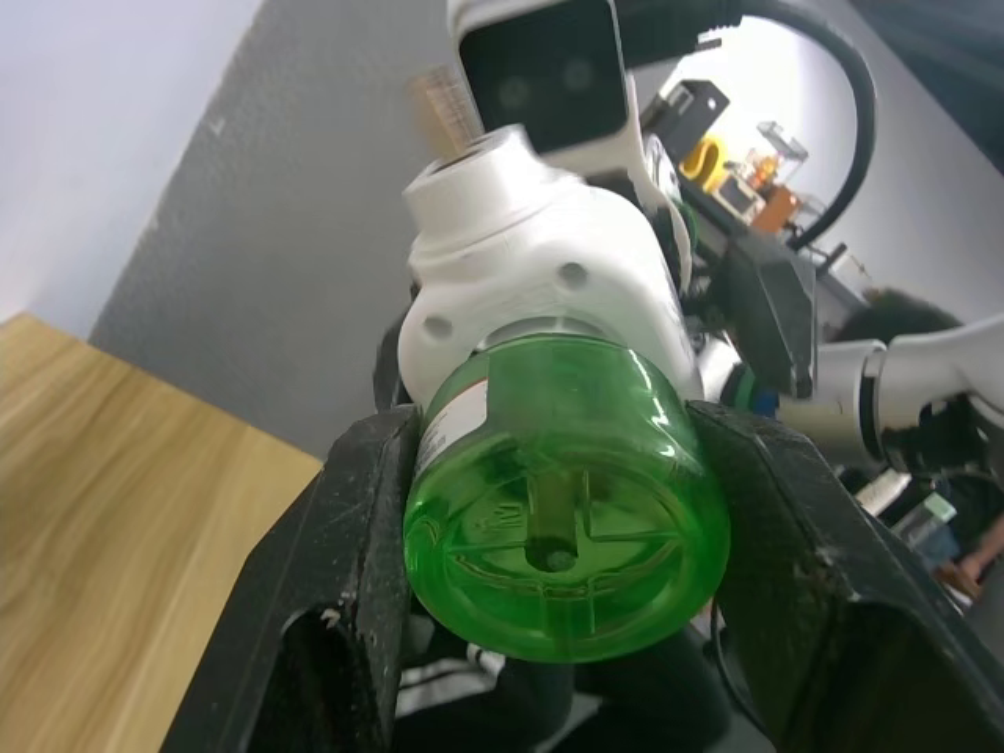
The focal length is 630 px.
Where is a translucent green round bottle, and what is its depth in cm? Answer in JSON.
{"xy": [567, 521], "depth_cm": 7.9}
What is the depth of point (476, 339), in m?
0.115
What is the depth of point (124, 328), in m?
0.726
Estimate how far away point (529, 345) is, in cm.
9.6
